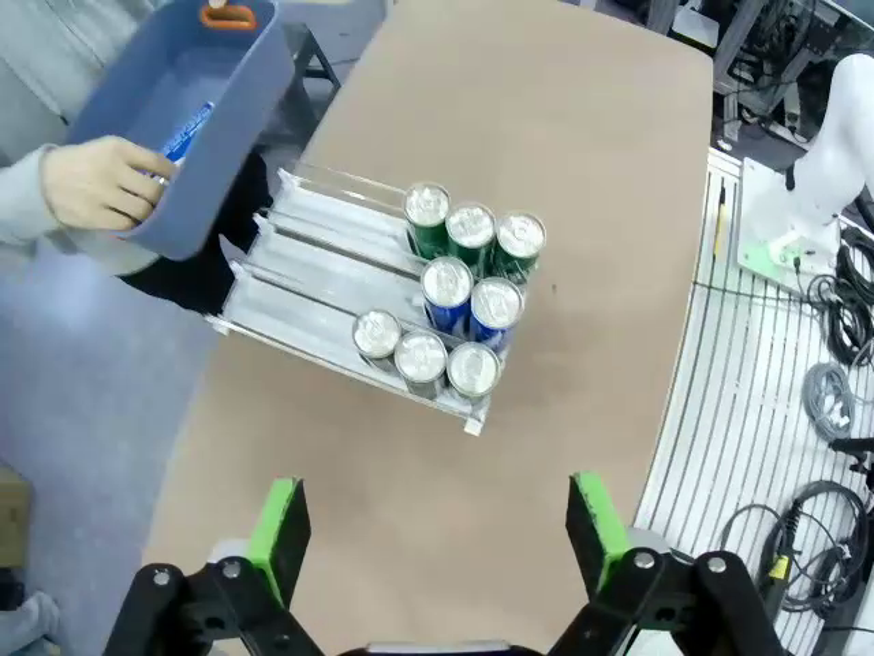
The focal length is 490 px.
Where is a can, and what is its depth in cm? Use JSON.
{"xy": [447, 280], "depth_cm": 48.9}
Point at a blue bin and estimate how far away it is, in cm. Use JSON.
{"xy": [180, 64], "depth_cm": 48.0}
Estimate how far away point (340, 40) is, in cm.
190.3
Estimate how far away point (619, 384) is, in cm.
59.9
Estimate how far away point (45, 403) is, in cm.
153.6
